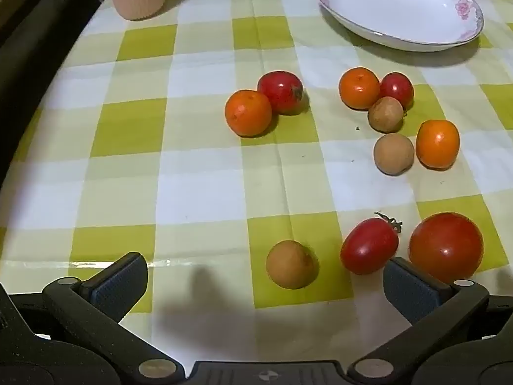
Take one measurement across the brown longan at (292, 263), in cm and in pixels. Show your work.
Actual size ≈ 2.5 cm
Edge pixels: (286, 289), (298, 242)
Size in the image = √((298 - 286)² + (289 - 242)²) = 49 px
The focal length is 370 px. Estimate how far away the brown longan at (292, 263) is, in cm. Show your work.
Distance from the camera = focal length × actual size / size in the image = 370 × 2.5 / 49 = 18.9 cm
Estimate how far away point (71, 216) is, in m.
0.212
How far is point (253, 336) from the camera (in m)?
0.176
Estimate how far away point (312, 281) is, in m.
0.195
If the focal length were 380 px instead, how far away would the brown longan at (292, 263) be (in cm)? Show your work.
Distance from the camera = focal length × actual size / size in the image = 380 × 2.5 / 49 = 19.4 cm
